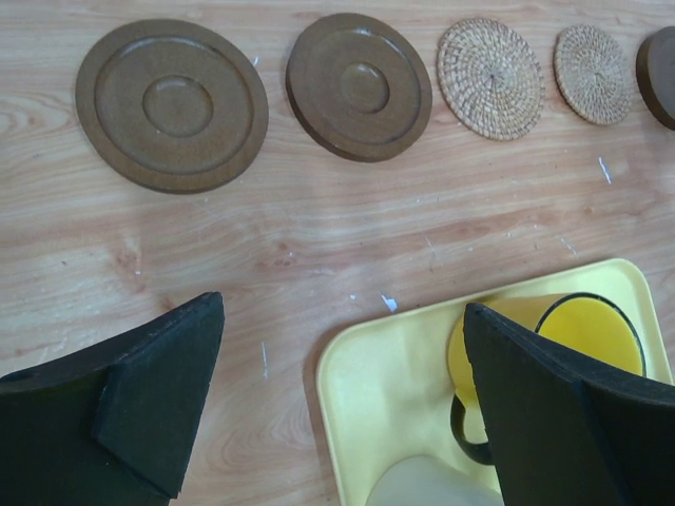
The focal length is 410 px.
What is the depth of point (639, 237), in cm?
38.1
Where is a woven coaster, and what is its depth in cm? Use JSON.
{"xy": [488, 69], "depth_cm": 33.9}
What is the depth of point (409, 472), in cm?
25.9
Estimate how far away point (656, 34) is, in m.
0.415
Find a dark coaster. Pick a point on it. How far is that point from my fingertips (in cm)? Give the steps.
Where the fingertips would meet: pixel (341, 308), depth ≈ 14.9 cm
Dark coaster: pixel (172, 99), depth ≈ 25.2 cm
Ahead = object depth − fingertip depth = 25.2 − 14.9 = 10.3 cm
Right of the fingertips ≈ -10.5 cm
Down from the fingertips ≈ -11.5 cm
Distance = √(ahead² + right² + down²) = √(10.3² + (-10.5)² + (-11.5)²) = 18.7 cm
